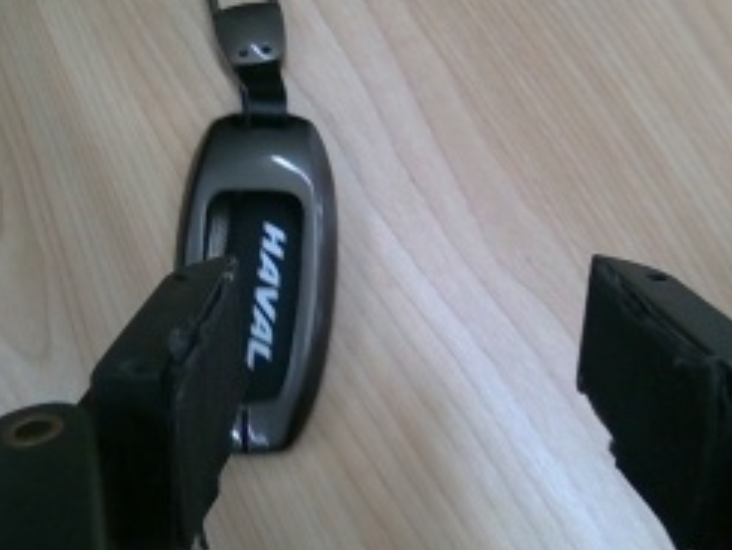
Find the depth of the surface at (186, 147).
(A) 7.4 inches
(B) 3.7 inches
A
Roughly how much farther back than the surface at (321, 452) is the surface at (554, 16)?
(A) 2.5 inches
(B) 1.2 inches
B
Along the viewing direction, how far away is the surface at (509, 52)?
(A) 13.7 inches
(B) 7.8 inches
B
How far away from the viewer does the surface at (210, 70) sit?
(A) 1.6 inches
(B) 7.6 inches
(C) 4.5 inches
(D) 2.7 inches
B
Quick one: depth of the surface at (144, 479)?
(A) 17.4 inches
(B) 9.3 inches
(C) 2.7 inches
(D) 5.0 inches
C
